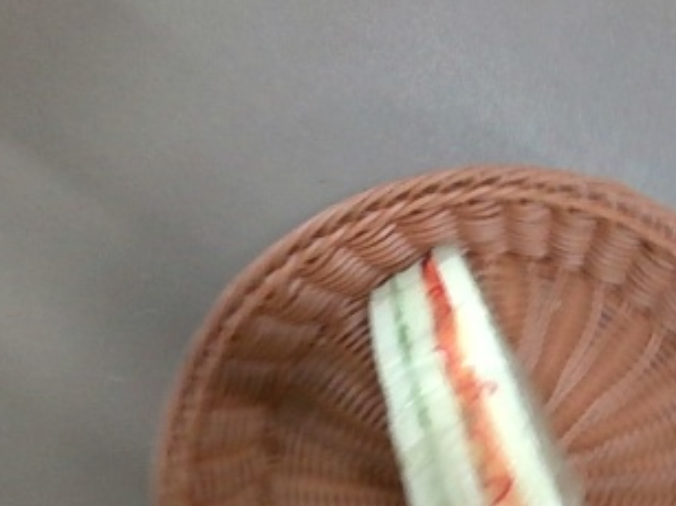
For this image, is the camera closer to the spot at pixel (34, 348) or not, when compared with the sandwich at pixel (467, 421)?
No.
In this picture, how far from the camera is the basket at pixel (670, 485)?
37.2 cm.
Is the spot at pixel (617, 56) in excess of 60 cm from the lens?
No.
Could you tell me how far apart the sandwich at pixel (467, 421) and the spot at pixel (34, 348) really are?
23.4 cm.
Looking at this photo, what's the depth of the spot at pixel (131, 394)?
42.8 cm.
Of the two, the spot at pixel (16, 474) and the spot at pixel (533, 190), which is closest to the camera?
The spot at pixel (533, 190).
